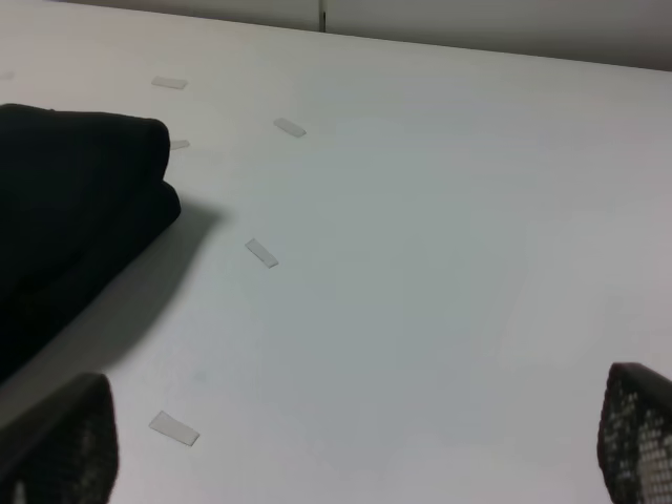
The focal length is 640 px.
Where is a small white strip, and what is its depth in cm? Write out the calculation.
Position in the image: (164, 424)
Endpoints: (154, 418), (196, 439)
Size in pixels = √((196 − 154)² + (439 − 418)²) = 47 px
Actual size ≈ 2.9 cm
Distance from the camera = focal length × actual size ÷ size in pixels = 640 × 2.9 ÷ 47 = 39.5 cm
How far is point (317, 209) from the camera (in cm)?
51.2
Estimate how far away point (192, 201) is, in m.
0.512
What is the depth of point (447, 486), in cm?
36.7
